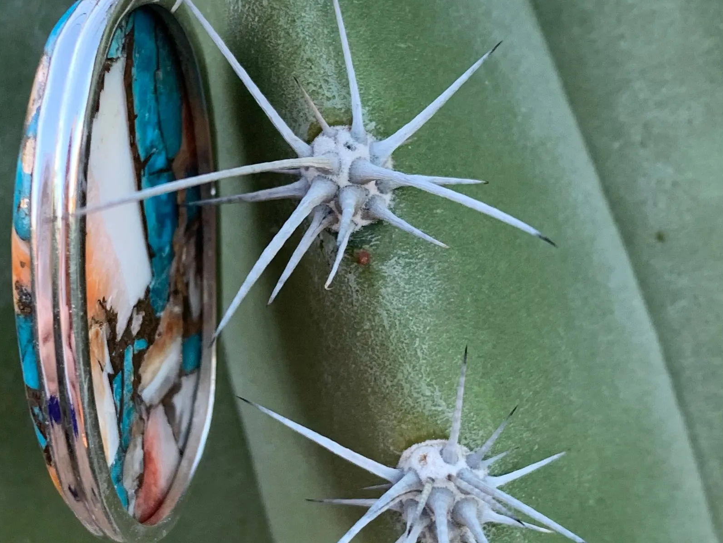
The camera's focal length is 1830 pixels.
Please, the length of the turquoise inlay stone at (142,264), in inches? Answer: 1.4 inches
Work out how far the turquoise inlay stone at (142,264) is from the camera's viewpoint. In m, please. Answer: 0.132 metres
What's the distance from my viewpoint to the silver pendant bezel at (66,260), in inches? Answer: 4.8 inches
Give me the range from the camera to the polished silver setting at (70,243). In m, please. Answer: 0.123 metres
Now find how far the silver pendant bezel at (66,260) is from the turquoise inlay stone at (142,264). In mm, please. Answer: 11 millimetres
